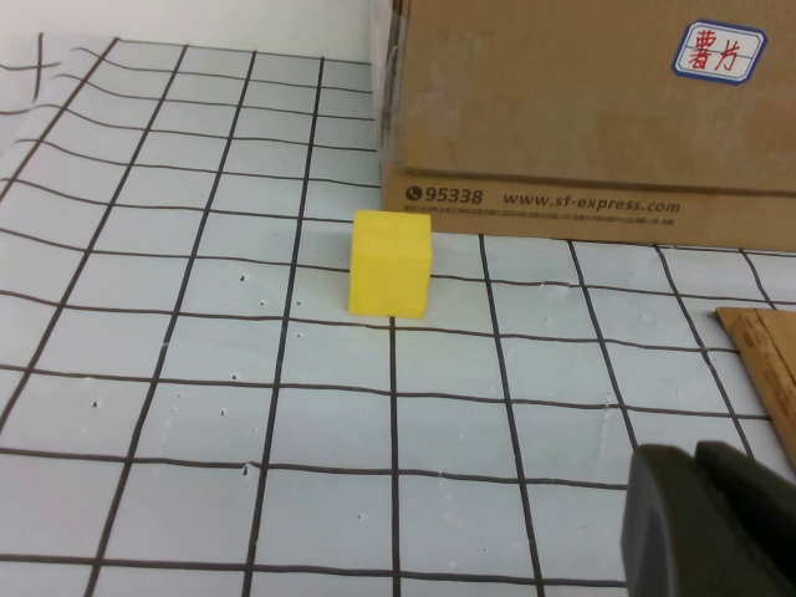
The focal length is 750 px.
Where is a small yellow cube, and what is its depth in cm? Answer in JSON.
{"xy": [391, 261], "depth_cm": 32.8}
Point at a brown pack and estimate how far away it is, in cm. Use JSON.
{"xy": [766, 356], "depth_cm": 33.5}
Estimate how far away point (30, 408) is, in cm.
28.9
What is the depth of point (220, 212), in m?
0.397
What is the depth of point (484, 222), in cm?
39.7
